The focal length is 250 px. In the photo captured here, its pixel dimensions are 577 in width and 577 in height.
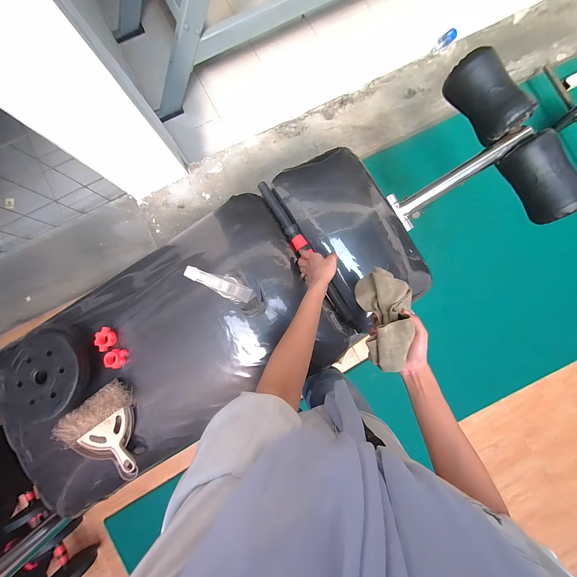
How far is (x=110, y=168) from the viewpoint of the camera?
40.82 inches

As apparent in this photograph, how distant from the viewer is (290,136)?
4.047 feet

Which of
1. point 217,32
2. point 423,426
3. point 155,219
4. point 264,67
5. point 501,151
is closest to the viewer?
point 423,426

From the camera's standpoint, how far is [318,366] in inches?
24.14

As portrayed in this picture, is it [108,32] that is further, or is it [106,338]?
[108,32]

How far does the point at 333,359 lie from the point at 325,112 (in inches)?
48.65

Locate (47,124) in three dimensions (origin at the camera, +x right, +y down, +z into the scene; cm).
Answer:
(-77.0, -52.4, 79.2)

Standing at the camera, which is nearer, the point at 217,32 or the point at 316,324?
the point at 316,324

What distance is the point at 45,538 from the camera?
60.2 cm

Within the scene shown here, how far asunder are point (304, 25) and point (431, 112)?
106.7cm

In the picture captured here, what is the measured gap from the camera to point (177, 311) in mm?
557

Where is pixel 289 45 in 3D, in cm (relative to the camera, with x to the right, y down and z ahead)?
(0.9, -160.1, 163.4)

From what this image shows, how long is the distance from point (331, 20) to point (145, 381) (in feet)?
7.41

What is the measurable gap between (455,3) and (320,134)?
4.551 feet

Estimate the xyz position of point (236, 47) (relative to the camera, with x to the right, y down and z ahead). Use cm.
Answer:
(-33.0, -152.0, 156.4)

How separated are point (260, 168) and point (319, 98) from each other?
1036 millimetres

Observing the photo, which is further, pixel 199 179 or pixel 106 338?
pixel 199 179

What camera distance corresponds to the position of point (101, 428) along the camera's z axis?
0.51m

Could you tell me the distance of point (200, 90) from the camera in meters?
1.56

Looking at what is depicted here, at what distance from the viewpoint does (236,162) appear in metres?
1.22

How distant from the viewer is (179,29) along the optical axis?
119.2 centimetres

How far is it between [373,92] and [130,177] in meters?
1.24

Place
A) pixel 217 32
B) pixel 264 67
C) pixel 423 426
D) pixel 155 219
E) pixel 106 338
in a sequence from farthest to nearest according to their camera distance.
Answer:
pixel 264 67 → pixel 217 32 → pixel 155 219 → pixel 106 338 → pixel 423 426
